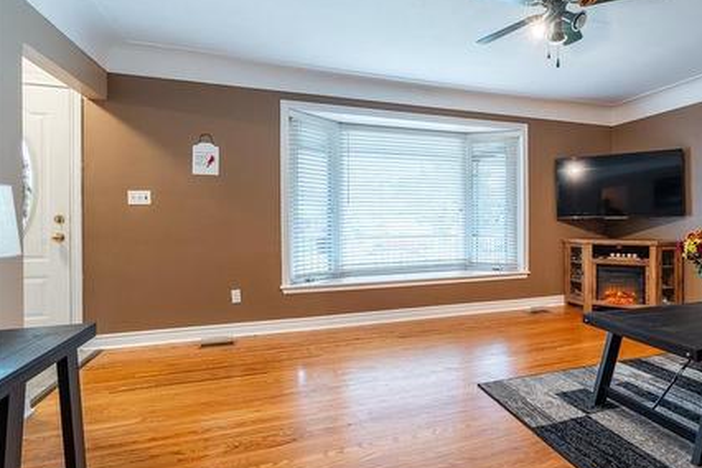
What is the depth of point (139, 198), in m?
3.252
